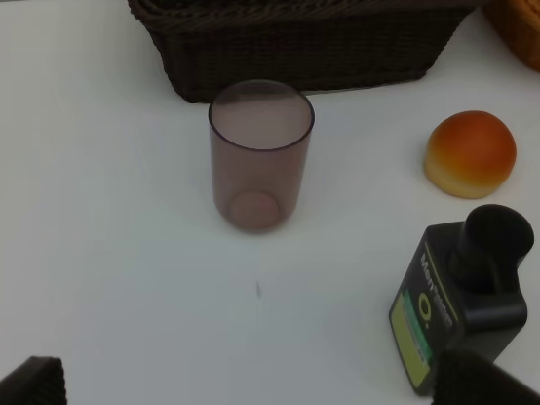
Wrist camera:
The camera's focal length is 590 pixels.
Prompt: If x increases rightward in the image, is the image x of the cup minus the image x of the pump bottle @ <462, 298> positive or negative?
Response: negative

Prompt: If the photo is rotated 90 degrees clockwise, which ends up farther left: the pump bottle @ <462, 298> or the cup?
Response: the pump bottle

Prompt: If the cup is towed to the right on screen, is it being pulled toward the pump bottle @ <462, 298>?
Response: yes

